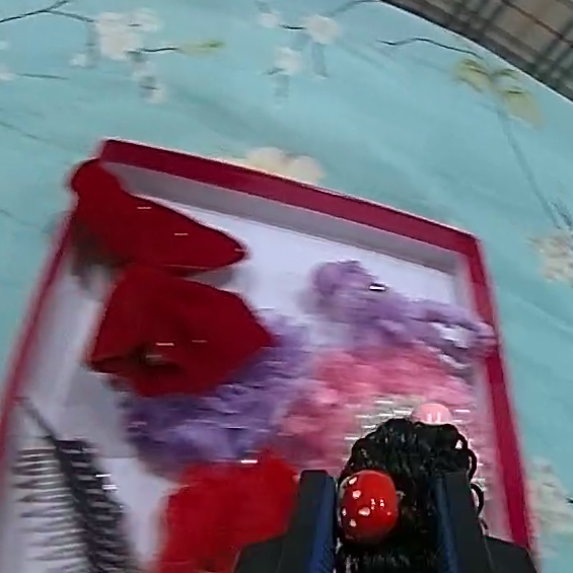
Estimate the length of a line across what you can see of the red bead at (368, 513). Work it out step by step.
Actual size ~ 1.4 cm
Endpoints: (368, 470), (368, 542)
Apparent size = 542 - 470 = 72 px
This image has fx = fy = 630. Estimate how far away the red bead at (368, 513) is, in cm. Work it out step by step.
Depth = focal length * actual size / apparent size = 630 * 1.4 / 72 = 12.2 cm
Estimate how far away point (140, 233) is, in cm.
25.8
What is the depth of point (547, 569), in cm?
27.6
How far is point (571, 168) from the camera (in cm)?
44.4
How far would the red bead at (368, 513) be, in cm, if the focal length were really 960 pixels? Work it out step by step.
Depth = focal length * actual size / apparent size = 960 * 1.4 / 72 = 18.7 cm
